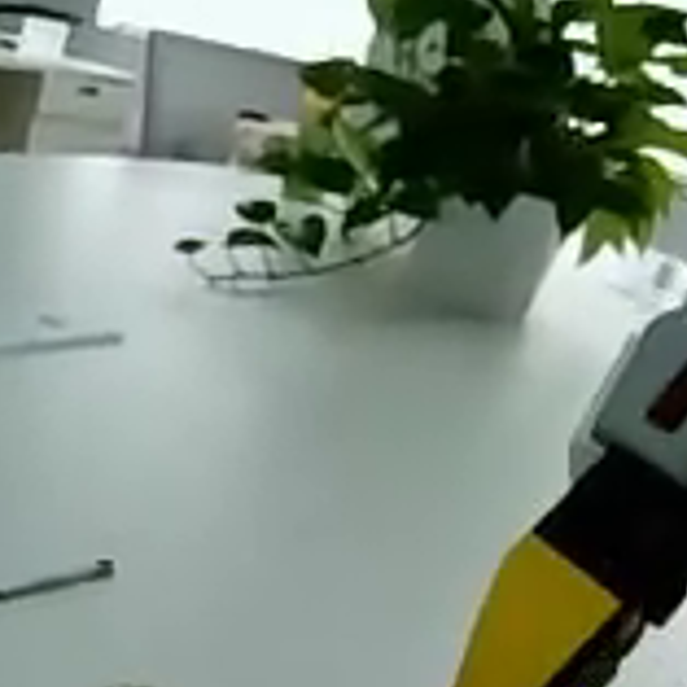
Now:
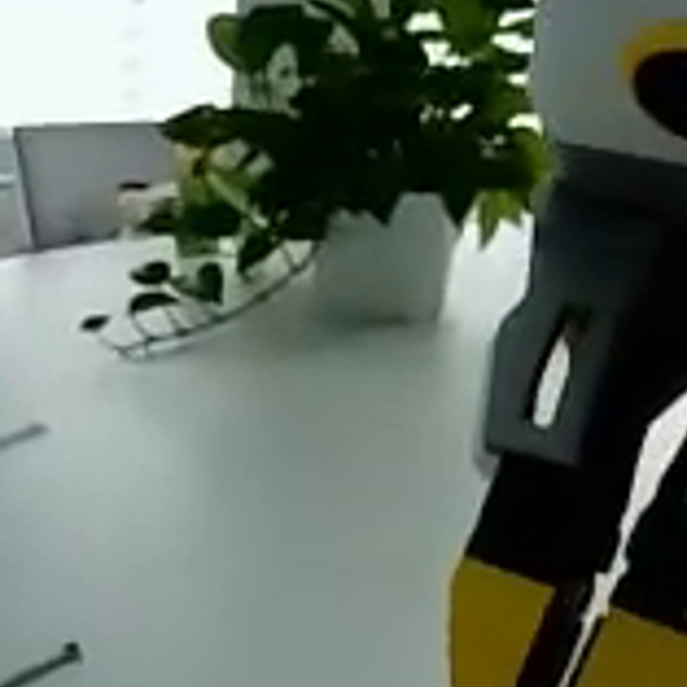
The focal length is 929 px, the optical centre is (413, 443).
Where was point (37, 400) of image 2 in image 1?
[117, 308]
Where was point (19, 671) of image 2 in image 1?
[49, 576]
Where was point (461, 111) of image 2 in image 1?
[595, 129]
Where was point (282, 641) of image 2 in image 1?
[311, 608]
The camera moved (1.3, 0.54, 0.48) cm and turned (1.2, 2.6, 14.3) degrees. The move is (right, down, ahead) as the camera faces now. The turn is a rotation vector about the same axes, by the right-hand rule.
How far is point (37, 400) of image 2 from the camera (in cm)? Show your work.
Same point in image 1: (117, 308)
Lens distortion: too large to triangulate
Estimated depth ≈ 61.2 cm
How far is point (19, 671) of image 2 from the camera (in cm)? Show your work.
Same point in image 1: (49, 576)
Lens distortion: too large to triangulate
Estimated depth ≈ 31.1 cm
